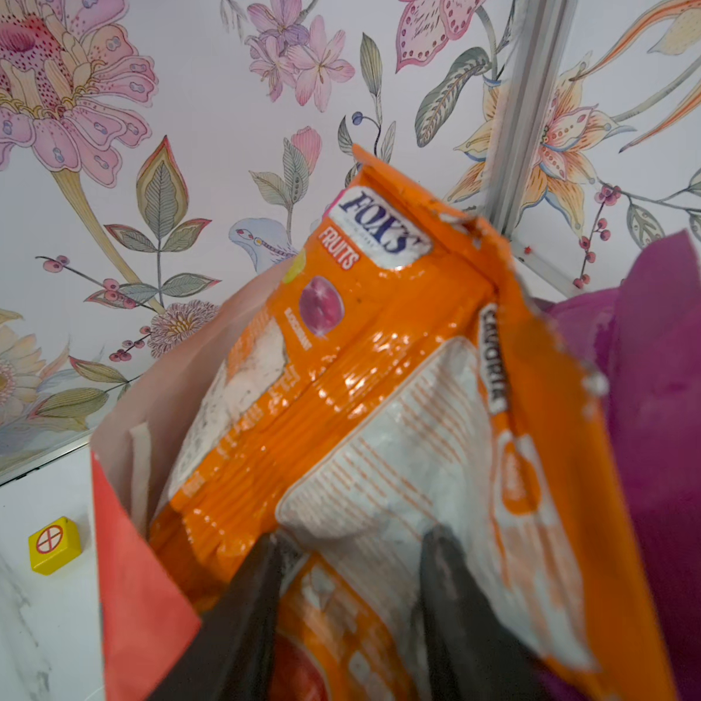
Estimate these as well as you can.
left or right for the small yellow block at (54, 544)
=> left
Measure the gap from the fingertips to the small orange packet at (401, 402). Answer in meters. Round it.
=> 0.04
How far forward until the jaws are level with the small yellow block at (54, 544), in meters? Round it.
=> 0.15
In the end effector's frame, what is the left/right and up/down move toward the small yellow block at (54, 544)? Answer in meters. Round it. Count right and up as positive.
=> -0.25, -0.20
